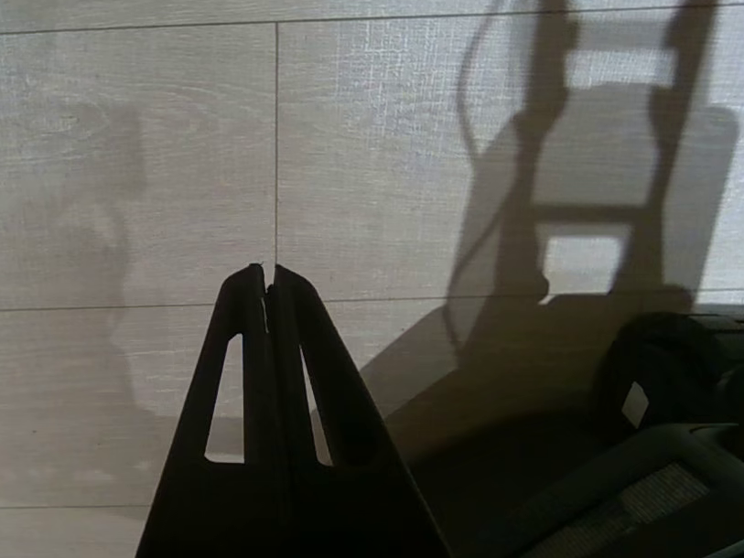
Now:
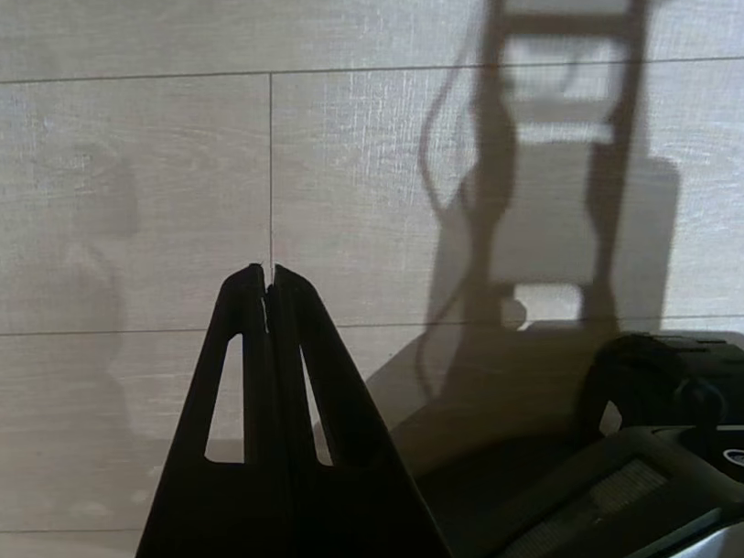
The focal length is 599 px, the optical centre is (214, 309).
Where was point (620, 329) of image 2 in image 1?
[651, 304]
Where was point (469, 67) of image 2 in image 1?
[501, 14]
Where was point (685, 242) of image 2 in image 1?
[728, 210]
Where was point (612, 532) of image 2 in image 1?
[646, 544]
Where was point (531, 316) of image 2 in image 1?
[554, 289]
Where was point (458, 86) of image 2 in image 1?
[488, 36]
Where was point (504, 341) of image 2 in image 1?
[523, 316]
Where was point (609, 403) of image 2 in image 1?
[635, 385]
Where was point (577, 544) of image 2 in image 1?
[607, 554]
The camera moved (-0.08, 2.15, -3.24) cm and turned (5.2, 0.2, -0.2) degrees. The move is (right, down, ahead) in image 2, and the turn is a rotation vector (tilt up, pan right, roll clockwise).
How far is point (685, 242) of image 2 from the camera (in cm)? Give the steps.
Same point in image 1: (728, 210)
Lens distortion: small
Corrected for the turn = (728, 210) rotated by (-5.2, -0.2, 0.2) degrees = (719, 267)
Disparity in x = 719 − 685 = 34 px
Pixels from centre = 719 − 214 = 505 px
Depth = (focal length × move right − pixels from centre × move ahead) ÷ disparity = (599 × (-0.08) − 505 × (-3.24)) ÷ 34 = (-47.92 − (-1636.2)) ÷ 34 = 1588.28 ÷ 34 = 46.7 cm
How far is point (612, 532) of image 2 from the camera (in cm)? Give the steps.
Same point in image 1: (646, 544)
Lens distortion: small
Corrected for the turn = (646, 544) rotated by (-5.2, -0.2, 0.2) degrees = (660, 610)
Disparity in y = 610 − 532 = 78 px
Pixels from centre = 610 − 309 = 301 px
Depth = (focal length × move down − pixels from centre × move ahead) ÷ disparity = (599 × 2.15 − 301 × (-3.24)) ÷ 78 = (1287.85 − (-975.24)) ÷ 78 = 2263.09 ÷ 78 = 29.0 cm
